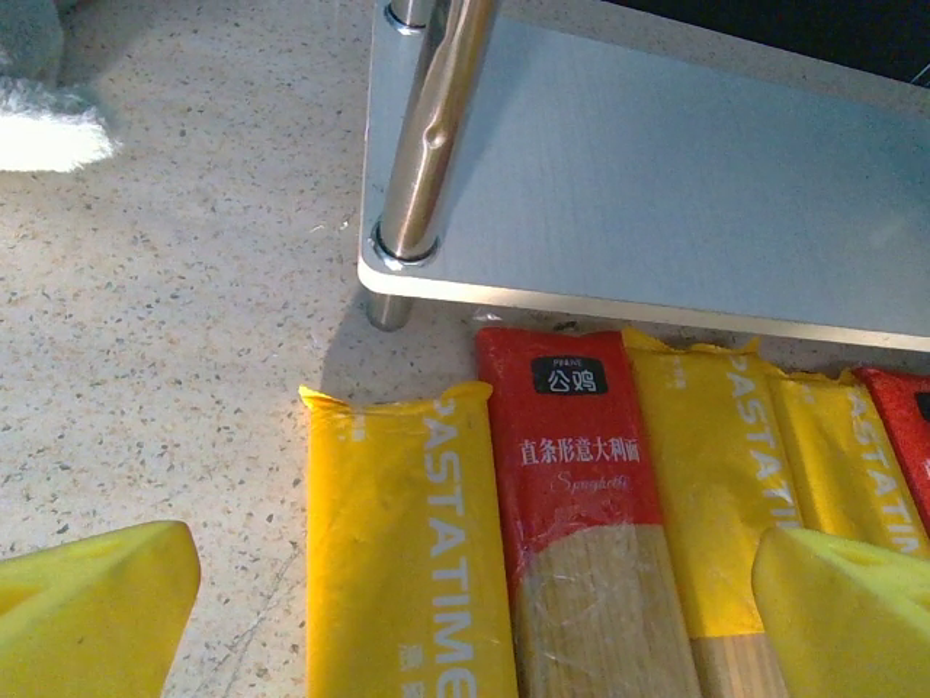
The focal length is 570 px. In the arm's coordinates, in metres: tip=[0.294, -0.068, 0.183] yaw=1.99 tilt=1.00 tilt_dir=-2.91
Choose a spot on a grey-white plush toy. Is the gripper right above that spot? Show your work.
Grey-white plush toy: pixel (53, 127)
Spot straight below the gripper: (365, 612)
Gap right in the image: about -0.154 m
Gap up in the image: about 0.178 m
Image right, in the arm's axes = (cos(yaw), sin(yaw)) = (cos(1.99), sin(1.99)) = (-0.407, 0.913)
Image up, in the arm's axes = (-sin(yaw), cos(yaw)) = (-0.913, -0.407)
Move = gap right * image right + gap up * image up = -0.154 * (-0.407, 0.913) + 0.178 * (-0.913, -0.407) = (-0.100, -0.213) m
New position = tip + move = (0.294, -0.068) + (-0.100, -0.213) = (0.194, -0.281) m
Distance to move = sqrt((-0.100)^2 + (-0.213)^2) = 0.235 m
Lined up (within 0.02 m)? 0.235 >= 0.02, so no
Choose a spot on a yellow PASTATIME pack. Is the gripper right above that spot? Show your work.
Yellow PASTATIME pack: pixel (715, 442)
Spot straight below the gripper: (365, 612)
Gap right in the image: about 0.172 m
Gap up in the image: about 0.084 m
Image right, in the arm's axes = (cos(yaw), sin(yaw)) = (cos(1.99), sin(1.99)) = (-0.407, 0.913)
Image up, in the arm's axes = (-sin(yaw), cos(yaw)) = (-0.913, -0.407)
Move = gap right * image right + gap up * image up = 0.172 * (-0.407, 0.913) + 0.084 * (-0.913, -0.407) = (-0.147, 0.123) m
New position = tip + move = (0.294, -0.068) + (-0.147, 0.123) = (0.147, 0.055) m
Distance to move = sqrt((-0.147)^2 + 0.123^2) = 0.192 m
Lined up (within 0.02 m)? 0.192 >= 0.02, so no
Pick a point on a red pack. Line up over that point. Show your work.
Red pack: pixel (898, 393)
Spot straight below the gripper: (365, 612)
Gap right in the image: about 0.315 m
Gap up in the image: about 0.131 m
Image right, in the arm's axes = (cos(yaw), sin(yaw)) = (cos(1.99), sin(1.99)) = (-0.407, 0.913)
Image up, in the arm's axes = (-sin(yaw), cos(yaw)) = (-0.913, -0.407)
Move = gap right * image right + gap up * image up = 0.315 * (-0.407, 0.913) + 0.131 * (-0.913, -0.407) = (-0.248, 0.234) m
New position = tip + move = (0.294, -0.068) + (-0.248, 0.234) = (0.046, 0.166) m
Distance to move = sqrt((-0.248)^2 + 0.234^2) = 0.341 m
Lined up already (within 0.02 m)? 0.341 >= 0.02, so no
